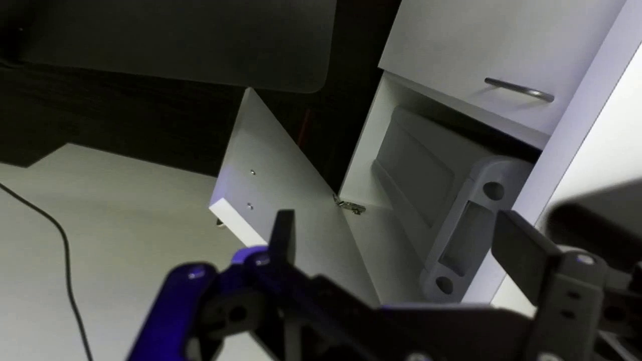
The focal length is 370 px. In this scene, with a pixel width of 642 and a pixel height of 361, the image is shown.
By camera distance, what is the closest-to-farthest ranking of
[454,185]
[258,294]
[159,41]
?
[258,294], [159,41], [454,185]

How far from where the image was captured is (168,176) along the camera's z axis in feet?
3.957

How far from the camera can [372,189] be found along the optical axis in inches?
47.21

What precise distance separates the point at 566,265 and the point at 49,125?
1394 millimetres

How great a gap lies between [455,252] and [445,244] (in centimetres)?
1.9

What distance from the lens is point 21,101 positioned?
3.620ft

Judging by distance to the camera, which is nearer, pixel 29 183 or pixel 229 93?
pixel 29 183

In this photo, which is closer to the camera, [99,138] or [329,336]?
[329,336]

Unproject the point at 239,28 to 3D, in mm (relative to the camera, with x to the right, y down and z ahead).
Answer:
(-84, -156, 373)

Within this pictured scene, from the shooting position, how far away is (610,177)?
364 mm

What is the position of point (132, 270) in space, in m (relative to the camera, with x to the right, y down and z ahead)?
(-0.408, 0.189, 0.788)

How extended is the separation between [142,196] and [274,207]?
2.272 feet

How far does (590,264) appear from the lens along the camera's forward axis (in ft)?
0.367

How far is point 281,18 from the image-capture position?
0.376m

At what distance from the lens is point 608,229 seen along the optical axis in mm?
324

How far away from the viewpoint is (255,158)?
0.597 meters

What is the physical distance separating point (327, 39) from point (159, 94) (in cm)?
92.7
